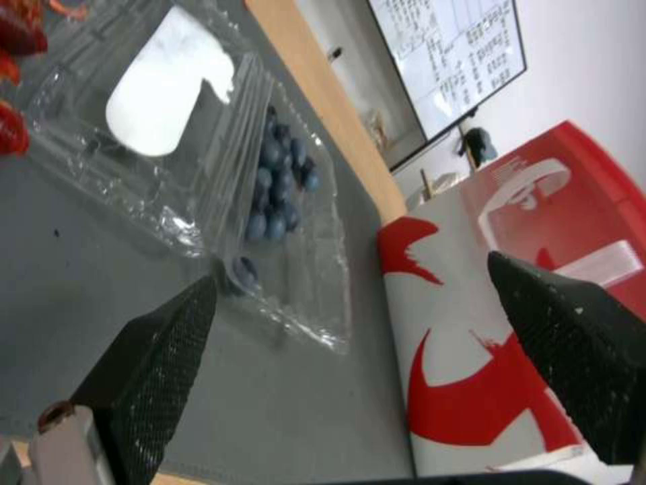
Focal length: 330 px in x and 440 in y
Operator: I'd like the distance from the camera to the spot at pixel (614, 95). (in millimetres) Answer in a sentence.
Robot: The distance between the lens and the spot at pixel (614, 95) is 2855 mm.
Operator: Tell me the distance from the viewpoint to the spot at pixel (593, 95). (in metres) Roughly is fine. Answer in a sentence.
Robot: Seen from the camera, the spot at pixel (593, 95) lies at a depth of 2.87 m.
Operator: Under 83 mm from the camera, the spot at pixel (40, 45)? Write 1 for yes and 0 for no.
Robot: 0
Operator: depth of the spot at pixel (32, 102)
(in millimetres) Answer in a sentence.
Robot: The spot at pixel (32, 102) appears at a camera distance of 141 mm.
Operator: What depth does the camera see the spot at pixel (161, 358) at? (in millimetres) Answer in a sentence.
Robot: The spot at pixel (161, 358) is at a depth of 82 mm.
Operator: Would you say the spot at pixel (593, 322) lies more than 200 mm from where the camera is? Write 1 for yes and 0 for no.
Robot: 0
